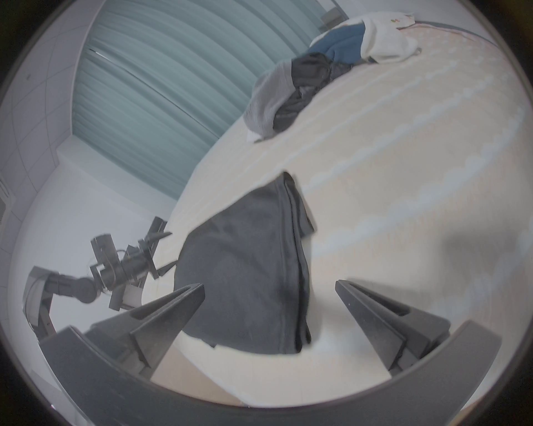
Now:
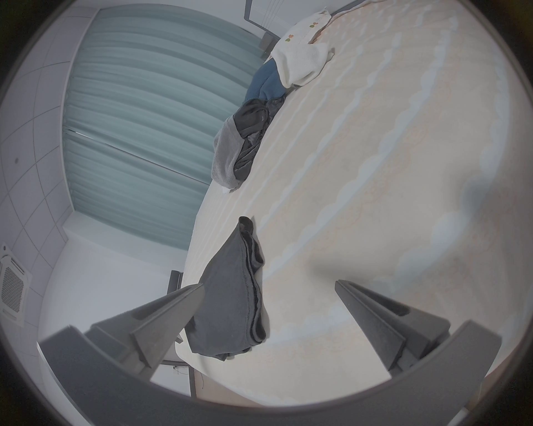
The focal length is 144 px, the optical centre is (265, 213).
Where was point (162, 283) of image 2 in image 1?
[143, 227]
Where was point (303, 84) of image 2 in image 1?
[382, 62]
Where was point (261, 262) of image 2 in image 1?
[311, 229]
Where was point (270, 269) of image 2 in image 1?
[328, 243]
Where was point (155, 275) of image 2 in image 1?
[138, 217]
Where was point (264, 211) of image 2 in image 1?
[320, 167]
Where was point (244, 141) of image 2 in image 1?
[295, 89]
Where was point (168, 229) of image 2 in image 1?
[163, 173]
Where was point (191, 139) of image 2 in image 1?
[215, 85]
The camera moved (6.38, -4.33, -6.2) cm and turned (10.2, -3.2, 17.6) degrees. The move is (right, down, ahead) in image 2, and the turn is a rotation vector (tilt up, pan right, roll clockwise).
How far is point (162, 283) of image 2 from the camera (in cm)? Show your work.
Match in image 1: (143, 227)
Lens distortion: too large to triangulate
Depth ≈ 215.4 cm
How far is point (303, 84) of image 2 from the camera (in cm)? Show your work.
Match in image 1: (382, 62)
Lens distortion: too large to triangulate
Depth ≈ 26.8 cm
